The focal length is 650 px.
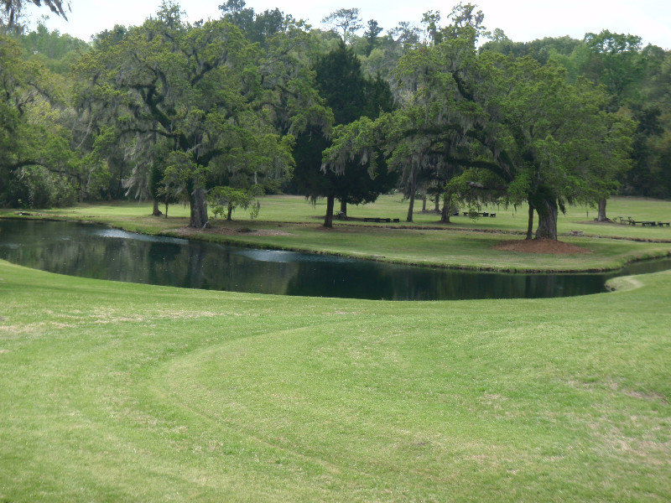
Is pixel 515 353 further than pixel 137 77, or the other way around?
pixel 137 77

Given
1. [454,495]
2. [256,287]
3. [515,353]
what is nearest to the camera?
[454,495]

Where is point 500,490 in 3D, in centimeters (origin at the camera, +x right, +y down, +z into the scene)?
(218, 315, 859)

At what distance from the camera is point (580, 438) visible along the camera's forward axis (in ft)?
33.4

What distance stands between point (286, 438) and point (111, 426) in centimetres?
273

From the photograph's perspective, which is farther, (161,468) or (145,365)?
(145,365)

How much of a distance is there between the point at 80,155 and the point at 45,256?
83.5 ft

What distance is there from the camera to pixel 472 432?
10367 mm

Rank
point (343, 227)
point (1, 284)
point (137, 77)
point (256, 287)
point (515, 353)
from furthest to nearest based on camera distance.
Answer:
point (343, 227) > point (137, 77) > point (256, 287) > point (1, 284) > point (515, 353)

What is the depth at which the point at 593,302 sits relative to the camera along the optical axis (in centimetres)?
2664

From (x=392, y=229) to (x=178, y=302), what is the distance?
41.8m

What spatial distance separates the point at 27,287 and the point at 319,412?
17.0 m

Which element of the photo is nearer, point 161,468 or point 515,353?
point 161,468

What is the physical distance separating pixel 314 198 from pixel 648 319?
49.3m

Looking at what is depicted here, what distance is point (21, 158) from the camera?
6738cm

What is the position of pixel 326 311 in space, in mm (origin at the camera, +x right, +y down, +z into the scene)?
(-310, 2108, 22875)

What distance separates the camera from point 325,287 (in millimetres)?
33094

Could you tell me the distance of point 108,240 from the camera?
168 ft

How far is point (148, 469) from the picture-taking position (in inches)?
336

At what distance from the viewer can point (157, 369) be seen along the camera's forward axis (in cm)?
1403

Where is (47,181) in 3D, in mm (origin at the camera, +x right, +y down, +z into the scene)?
(-32260, -7842, 72875)

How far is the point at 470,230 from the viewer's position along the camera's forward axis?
209ft

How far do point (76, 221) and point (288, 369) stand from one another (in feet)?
186
